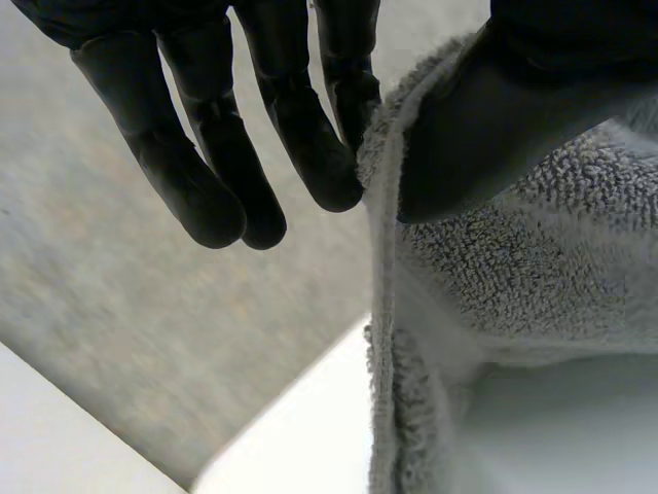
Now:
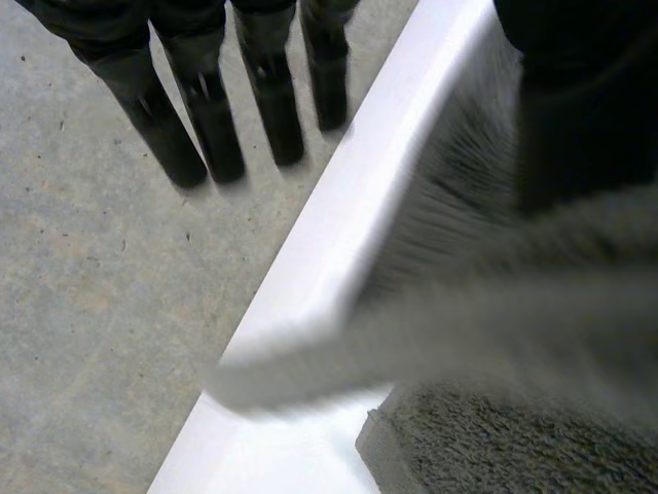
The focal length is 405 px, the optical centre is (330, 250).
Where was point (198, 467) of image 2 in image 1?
[279, 444]
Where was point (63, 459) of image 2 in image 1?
[189, 403]
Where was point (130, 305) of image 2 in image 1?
[260, 321]
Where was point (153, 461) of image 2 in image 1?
[238, 425]
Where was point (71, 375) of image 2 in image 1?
[212, 353]
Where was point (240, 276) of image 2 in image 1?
[333, 323]
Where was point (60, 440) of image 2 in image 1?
[192, 391]
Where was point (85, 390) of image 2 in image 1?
[216, 365]
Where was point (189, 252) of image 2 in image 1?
[307, 298]
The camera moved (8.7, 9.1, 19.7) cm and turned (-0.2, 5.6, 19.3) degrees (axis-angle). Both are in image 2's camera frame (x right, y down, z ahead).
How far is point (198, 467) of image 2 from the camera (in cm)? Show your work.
Same point in image 1: (279, 444)
Lens distortion: small
With the camera's turn undone = (279, 444) rotated by (0.2, -5.6, -19.3) degrees = (307, 457)
Disparity in x = 307 - 198 = 109 px
Pixels from centre = 307 - 330 = -23 px
Depth = (focal length * move right - pixels from centre * move ahead) / disparity = (405 * 8.7 - (-23) * 19.7) / 109 = (3523.5 - (-453.1)) / 109 = 3976.6 / 109 = 36.5 cm
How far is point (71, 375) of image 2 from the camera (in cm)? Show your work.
Same point in image 1: (212, 353)
Lens distortion: small
With the camera's turn undone = (212, 353) rotated by (0.2, -5.6, -19.3) degrees = (211, 395)
Disparity in x = 211 - 71 = 140 px
Pixels from centre = 211 - 330 = -119 px
Depth = (focal length * move right - pixels from centre * move ahead) / disparity = (405 * 8.7 - (-119) * 19.7) / 140 = (3523.5 - (-2344.3)) / 140 = 5867.8 / 140 = 41.9 cm
